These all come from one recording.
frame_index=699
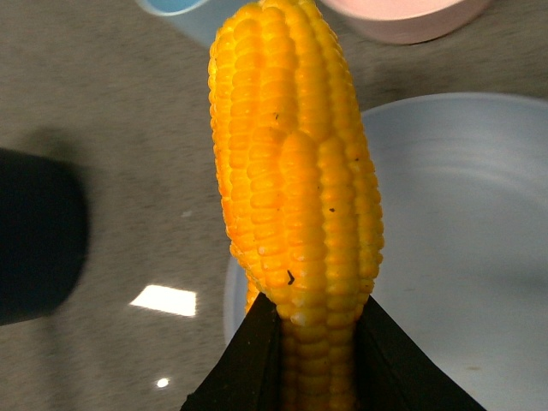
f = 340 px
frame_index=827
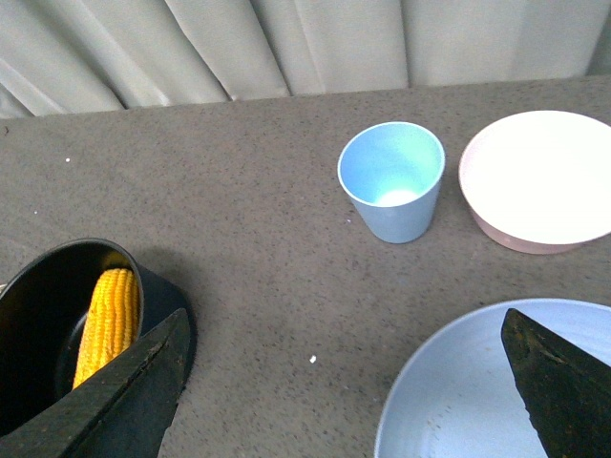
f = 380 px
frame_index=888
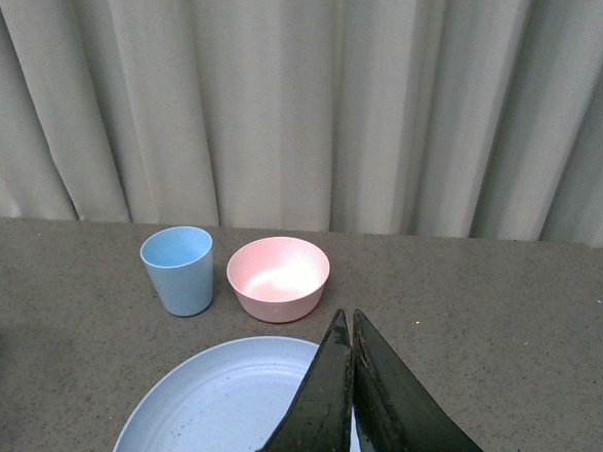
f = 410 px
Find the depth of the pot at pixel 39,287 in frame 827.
35.5 centimetres

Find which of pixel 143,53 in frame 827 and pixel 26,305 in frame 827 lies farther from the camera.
pixel 143,53 in frame 827

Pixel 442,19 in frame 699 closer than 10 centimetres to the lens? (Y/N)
N

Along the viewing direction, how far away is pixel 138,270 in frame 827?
30.0 centimetres

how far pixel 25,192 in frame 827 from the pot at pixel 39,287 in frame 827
28.1 centimetres

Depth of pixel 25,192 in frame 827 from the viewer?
55.5 centimetres

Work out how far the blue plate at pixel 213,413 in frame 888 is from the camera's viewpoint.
36.3 centimetres

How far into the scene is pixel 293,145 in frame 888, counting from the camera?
54.5 centimetres

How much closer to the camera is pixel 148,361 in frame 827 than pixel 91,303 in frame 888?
41.6 centimetres

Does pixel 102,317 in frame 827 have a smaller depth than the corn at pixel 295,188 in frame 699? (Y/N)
N

